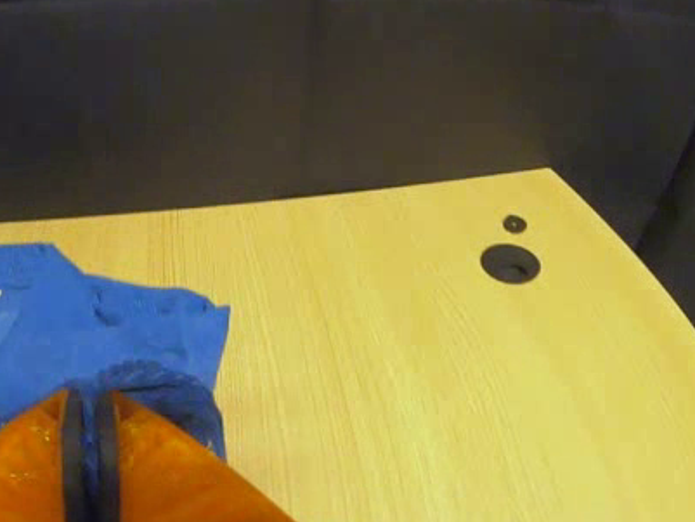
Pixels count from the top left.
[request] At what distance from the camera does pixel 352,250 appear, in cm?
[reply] 49.1 cm
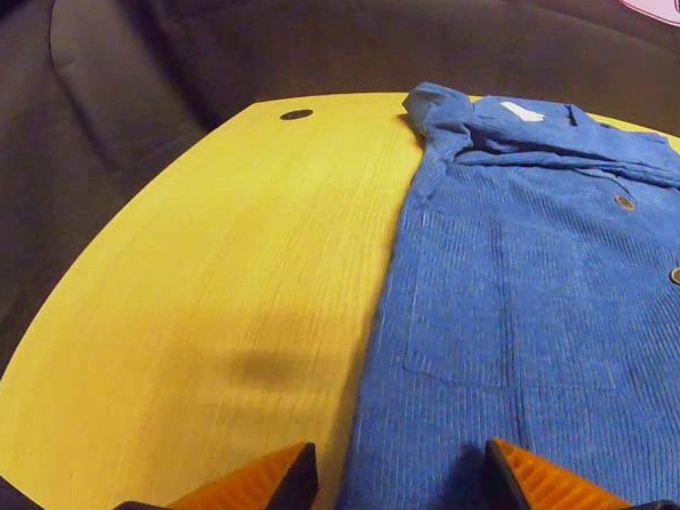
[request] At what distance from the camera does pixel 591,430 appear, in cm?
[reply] 13.0 cm
